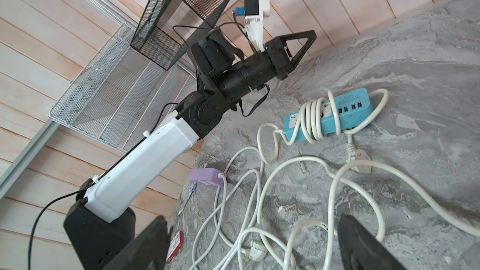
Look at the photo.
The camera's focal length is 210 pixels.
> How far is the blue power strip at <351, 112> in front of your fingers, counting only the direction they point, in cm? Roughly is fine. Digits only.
24
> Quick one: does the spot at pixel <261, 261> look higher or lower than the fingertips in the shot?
lower
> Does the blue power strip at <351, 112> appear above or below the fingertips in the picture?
above
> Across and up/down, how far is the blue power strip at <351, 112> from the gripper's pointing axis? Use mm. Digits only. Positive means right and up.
155, -71
